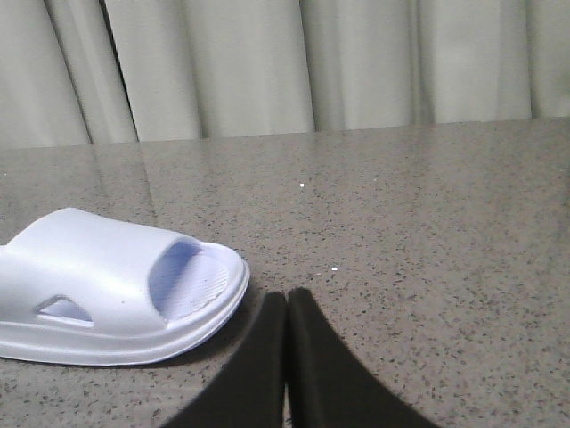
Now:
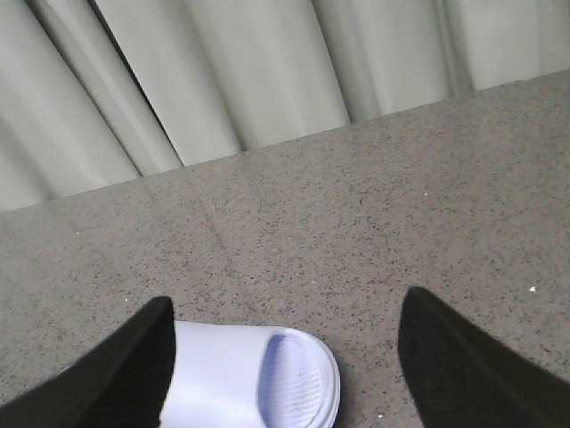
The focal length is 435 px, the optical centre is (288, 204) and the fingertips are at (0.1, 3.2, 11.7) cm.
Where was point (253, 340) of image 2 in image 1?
[162, 235]
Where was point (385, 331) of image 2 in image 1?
[308, 267]
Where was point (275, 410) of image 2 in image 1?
[170, 304]
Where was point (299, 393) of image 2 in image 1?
[200, 294]
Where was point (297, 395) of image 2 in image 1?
[197, 296]
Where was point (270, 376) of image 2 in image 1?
[175, 279]
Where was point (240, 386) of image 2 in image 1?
[134, 265]
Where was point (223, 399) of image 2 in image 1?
[110, 271]
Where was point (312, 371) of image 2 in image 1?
[221, 274]
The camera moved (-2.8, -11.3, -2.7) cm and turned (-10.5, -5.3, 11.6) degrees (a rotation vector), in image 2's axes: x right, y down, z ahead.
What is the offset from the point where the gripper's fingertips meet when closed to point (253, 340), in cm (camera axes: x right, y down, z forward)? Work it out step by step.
In image 1: (162, 235)
Lens distortion: small
Corrected for the turn = (162, 235) rotated by (10.5, 5.3, -11.6) degrees = (205, 176)
Parallax in y = 176 - 340 = -164 px
Pixels from centre = 176 - 204 = -28 px
Depth = (focal length * move down - pixels from centre * move ahead) / parallax = (435 * (-11.3) - (-28) * (-2.7)) / (-164) = (-4915.5 - 75.6) / (-164) = -4991.1 / (-164) = 30.4 cm
Right of the camera = (x - centre x) * depth / focal length = (253 - 288) * 30.4 / 435 = -2.4 cm
Down from the camera = (y - centre y) * depth / focal length = (340 - 204) * 30.4 / 435 = 9.5 cm
Offset = (right, down, depth) - fingertips = (-2.4, 9.5, 30.4) - (0.1, 3.2, 11.7) = (-2.5, 6.3, 18.7) cm
Would closing now pinch that exact spot? no
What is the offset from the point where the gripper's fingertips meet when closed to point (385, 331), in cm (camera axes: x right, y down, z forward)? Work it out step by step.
In image 1: (308, 267)
Lens distortion: small
Corrected for the turn = (308, 267) rotated by (10.5, 5.3, -11.6) degrees = (352, 178)
Parallax in y = 178 - 331 = -153 px
Pixels from centre = 178 - 204 = -26 px
Depth = (focal length * move down - pixels from centre * move ahead) / parallax = (435 * (-11.3) - (-26) * (-2.7)) / (-153) = (-4915.5 - 70.2) / (-153) = -4985.7 / (-153) = 32.6 cm
Right of the camera = (x - centre x) * depth / focal length = (385 - 288) * 32.6 / 435 = 7.3 cm
Down from the camera = (y - centre y) * depth / focal length = (331 - 204) * 32.6 / 435 = 9.5 cm
Offset = (right, down, depth) - fingertips = (7.3, 9.5, 32.6) - (0.1, 3.2, 11.7) = (7.2, 6.3, 20.9) cm
Would closing now pinch that exact spot? no
